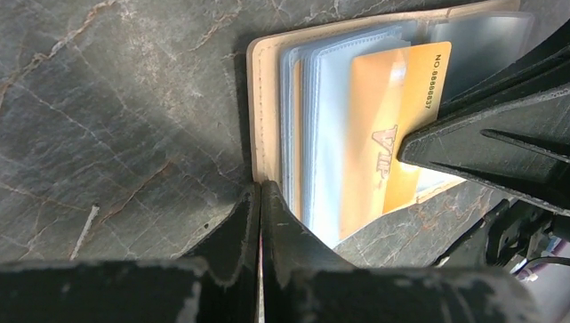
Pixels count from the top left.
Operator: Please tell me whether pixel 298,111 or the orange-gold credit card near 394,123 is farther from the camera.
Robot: orange-gold credit card near 394,123
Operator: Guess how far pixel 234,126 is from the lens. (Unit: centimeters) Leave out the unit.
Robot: 13.6
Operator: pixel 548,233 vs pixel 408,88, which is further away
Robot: pixel 548,233
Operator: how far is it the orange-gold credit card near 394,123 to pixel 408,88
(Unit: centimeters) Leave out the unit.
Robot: 1.6
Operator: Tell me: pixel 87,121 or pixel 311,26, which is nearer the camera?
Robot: pixel 87,121
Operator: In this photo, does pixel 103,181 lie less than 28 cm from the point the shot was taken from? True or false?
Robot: true
